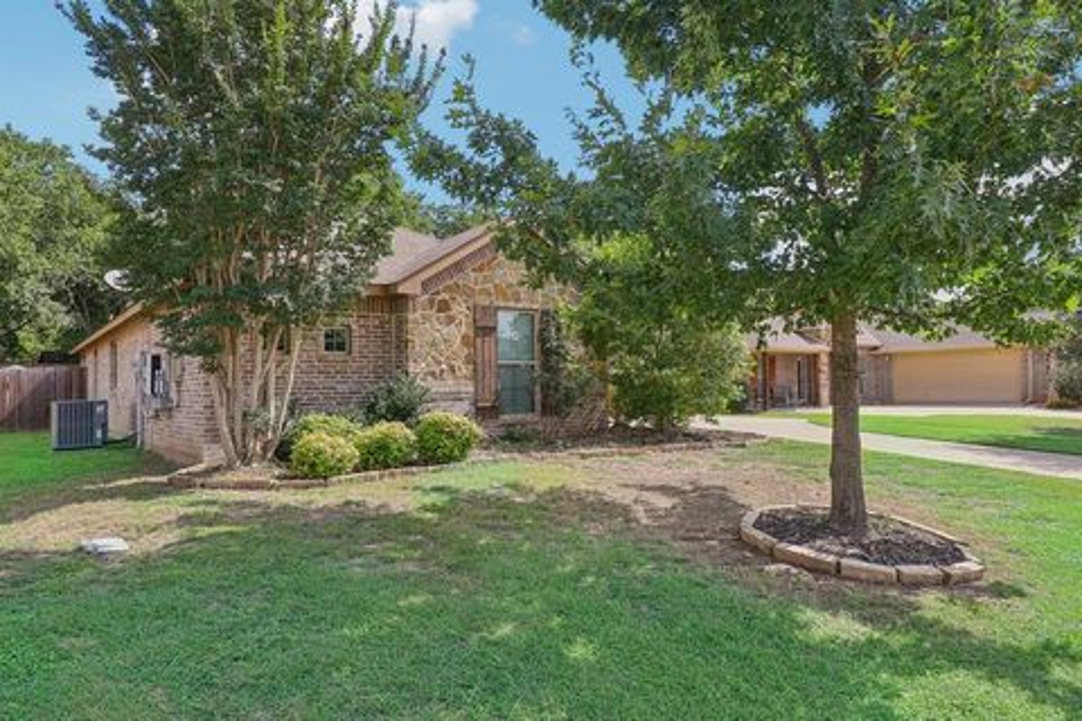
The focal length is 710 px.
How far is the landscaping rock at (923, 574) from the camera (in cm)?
532.4
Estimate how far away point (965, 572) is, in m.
5.412
